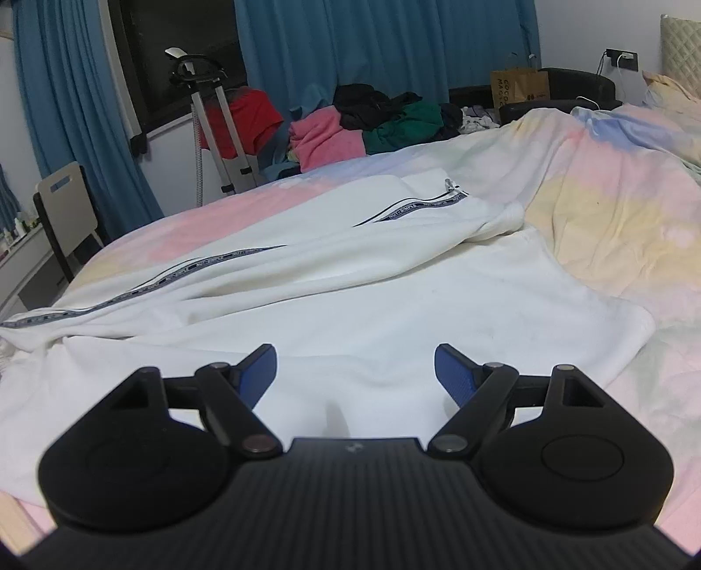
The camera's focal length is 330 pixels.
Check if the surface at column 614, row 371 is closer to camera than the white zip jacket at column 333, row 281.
yes
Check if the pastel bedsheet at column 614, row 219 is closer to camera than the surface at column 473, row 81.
yes
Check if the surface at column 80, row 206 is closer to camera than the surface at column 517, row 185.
no
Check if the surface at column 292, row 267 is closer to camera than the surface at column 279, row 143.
yes
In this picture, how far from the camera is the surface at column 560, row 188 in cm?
41.7cm
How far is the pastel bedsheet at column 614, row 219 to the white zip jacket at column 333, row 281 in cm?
39.4cm
